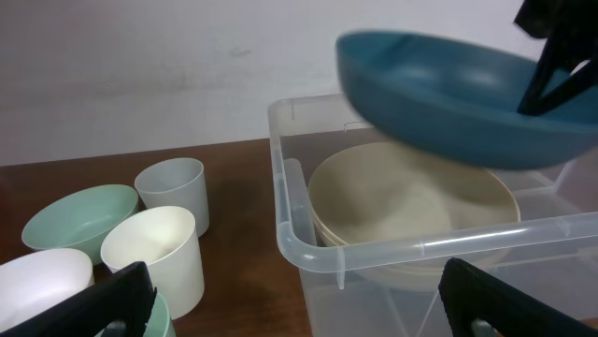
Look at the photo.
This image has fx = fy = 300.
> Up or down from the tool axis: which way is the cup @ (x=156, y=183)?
Down.
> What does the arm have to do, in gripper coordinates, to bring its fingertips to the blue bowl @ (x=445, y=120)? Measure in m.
Right by 0.081 meters, up by 0.023 meters, forward by 0.092 meters.
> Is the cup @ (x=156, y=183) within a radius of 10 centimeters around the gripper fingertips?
No.
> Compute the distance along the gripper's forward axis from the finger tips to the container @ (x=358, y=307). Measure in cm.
~6.6 centimeters.
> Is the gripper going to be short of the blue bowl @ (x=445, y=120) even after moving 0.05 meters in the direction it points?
Yes.
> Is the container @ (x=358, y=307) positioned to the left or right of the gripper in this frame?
Right.
